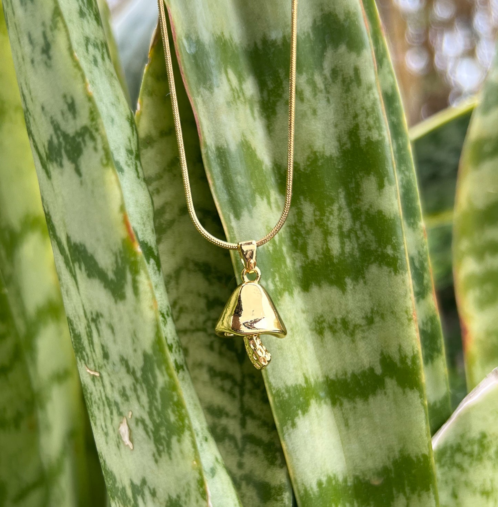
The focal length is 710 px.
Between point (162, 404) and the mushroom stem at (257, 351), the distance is 2 centimeters.
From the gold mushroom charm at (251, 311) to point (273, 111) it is 5 centimeters.
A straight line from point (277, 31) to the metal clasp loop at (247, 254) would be 5 centimeters long.
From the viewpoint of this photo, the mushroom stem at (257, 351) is 14 centimeters away.
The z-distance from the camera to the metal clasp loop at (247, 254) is 14 centimeters.
